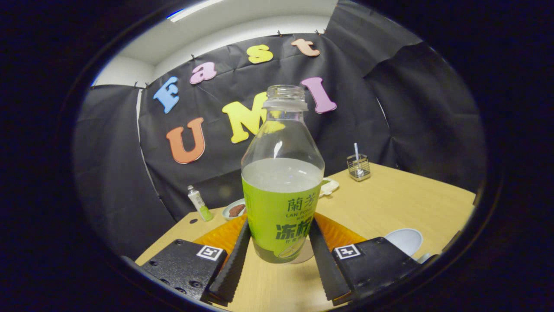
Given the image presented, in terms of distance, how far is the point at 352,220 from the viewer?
29.9 centimetres

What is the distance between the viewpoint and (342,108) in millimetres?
799

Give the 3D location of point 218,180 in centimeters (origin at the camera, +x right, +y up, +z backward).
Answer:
(-36.9, -14.5, -76.3)

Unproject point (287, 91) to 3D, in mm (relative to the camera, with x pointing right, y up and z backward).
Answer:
(5, 53, -85)

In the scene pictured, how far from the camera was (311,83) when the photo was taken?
2.550 ft

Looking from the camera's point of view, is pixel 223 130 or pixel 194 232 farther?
pixel 223 130

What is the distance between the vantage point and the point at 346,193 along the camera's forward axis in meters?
0.457

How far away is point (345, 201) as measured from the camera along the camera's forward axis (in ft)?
1.345

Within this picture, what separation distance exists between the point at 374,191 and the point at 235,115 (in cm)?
85.6

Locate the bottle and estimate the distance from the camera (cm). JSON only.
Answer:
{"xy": [282, 190], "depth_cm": 8.2}

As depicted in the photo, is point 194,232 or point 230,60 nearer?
point 194,232

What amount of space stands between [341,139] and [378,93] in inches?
20.30

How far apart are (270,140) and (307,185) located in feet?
0.135

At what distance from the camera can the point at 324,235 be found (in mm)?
92

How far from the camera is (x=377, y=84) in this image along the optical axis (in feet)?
2.140

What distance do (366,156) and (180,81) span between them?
1375mm

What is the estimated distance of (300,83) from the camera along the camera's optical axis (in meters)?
0.782

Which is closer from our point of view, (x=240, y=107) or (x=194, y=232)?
(x=194, y=232)
